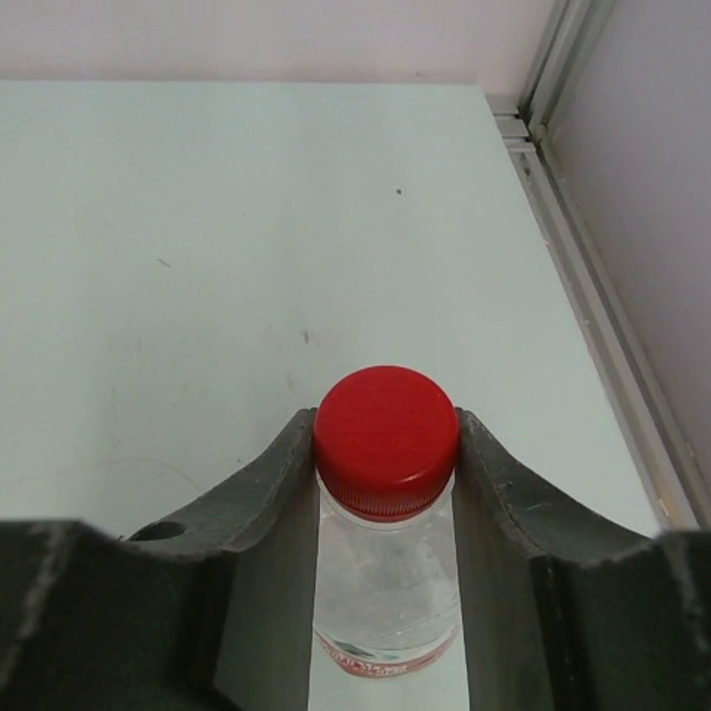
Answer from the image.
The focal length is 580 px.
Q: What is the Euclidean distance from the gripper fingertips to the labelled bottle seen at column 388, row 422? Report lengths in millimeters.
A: 29
